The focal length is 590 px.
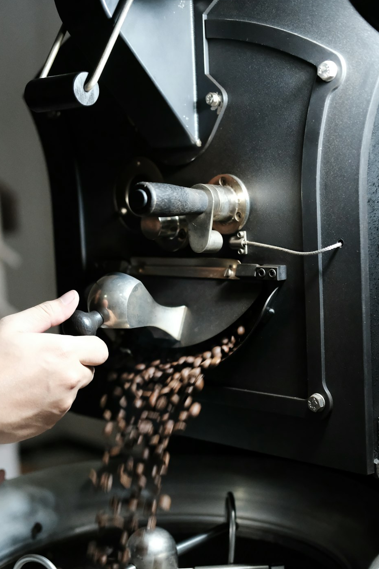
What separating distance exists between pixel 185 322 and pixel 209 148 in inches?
10.7

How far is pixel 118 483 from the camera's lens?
112 cm

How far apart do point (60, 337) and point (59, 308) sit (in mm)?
44

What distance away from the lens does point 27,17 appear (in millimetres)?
1257

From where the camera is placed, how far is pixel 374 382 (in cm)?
79

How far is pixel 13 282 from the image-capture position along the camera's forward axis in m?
1.31

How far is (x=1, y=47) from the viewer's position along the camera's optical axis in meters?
1.26

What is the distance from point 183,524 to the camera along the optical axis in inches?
41.5

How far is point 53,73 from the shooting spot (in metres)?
1.06

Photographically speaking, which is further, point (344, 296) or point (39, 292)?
point (39, 292)

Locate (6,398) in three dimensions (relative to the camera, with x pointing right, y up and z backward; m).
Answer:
(-0.22, -0.14, -0.71)

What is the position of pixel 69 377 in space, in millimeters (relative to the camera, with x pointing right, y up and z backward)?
(-147, -114, -727)

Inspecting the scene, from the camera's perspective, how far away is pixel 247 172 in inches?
34.5

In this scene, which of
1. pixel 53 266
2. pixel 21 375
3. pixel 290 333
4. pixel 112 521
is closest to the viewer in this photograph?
pixel 21 375

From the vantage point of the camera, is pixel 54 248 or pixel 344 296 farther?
pixel 54 248

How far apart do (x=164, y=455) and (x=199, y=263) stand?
373 mm

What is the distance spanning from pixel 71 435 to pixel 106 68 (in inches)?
32.6

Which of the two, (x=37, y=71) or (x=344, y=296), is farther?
(x=37, y=71)

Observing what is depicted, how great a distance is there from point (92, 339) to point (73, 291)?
78 millimetres

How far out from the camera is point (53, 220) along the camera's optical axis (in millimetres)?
1148

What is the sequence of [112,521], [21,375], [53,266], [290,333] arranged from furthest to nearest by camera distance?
1. [53,266]
2. [112,521]
3. [290,333]
4. [21,375]

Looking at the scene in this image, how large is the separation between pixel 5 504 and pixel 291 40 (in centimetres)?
87

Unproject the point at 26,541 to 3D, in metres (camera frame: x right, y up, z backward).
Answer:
(-0.27, -0.43, -0.99)
